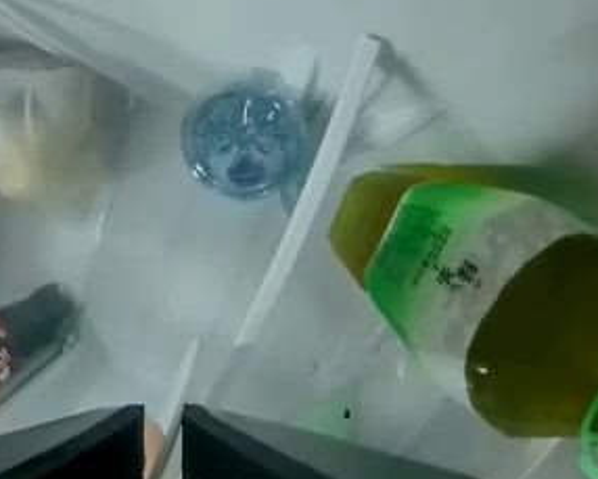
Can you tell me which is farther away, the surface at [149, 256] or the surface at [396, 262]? Farther: the surface at [149, 256]
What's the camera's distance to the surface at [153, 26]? It's 0.137m away.
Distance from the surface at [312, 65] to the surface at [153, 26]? The distance is about 0.084m.
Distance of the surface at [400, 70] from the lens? I'd estimate 0.126m.
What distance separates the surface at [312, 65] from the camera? Close to 0.148m.
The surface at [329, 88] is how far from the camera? Close to 0.169m.
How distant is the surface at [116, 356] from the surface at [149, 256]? Roughly 0.178m.
